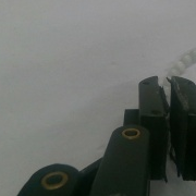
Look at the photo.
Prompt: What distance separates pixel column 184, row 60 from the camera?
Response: 11.8 centimeters.

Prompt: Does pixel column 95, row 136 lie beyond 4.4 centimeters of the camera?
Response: Yes.

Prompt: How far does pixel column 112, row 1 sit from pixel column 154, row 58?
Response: 4.8 centimeters.

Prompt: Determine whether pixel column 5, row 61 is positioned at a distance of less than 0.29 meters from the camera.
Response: Yes.

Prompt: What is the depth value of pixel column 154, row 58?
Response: 12.2 centimeters.

